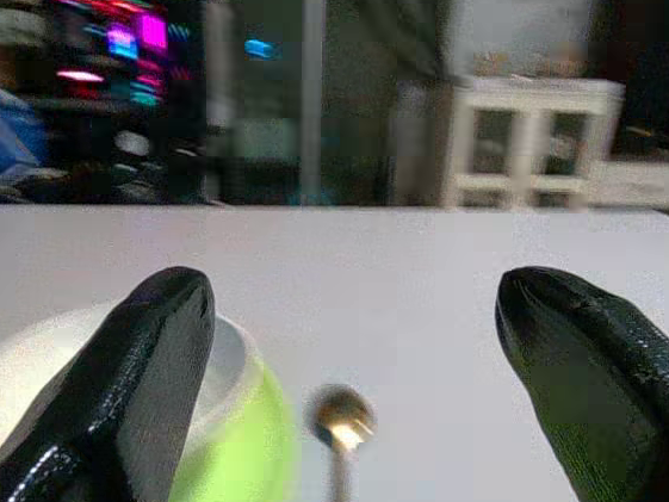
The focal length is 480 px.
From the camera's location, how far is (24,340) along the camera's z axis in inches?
11.37

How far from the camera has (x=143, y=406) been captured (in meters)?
0.064

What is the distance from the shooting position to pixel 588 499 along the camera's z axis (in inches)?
3.05

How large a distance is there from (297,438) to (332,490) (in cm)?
4.4

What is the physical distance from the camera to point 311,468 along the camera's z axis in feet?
0.956

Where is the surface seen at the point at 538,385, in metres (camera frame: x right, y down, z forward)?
(0.038, 0.025, 0.091)

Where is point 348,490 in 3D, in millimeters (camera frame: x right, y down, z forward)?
(8, 139, 279)

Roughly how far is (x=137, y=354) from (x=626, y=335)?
0.070m

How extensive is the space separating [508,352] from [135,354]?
0.246 feet

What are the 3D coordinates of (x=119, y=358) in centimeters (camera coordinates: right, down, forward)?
(-2.9, 1.5, 6.4)

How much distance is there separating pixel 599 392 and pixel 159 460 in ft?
0.216

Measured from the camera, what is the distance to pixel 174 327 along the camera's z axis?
0.254ft

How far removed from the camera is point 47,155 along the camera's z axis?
37.27 inches

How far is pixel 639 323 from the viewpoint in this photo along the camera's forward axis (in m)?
0.074

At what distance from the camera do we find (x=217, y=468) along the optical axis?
0.273m

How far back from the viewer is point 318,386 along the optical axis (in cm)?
36.0
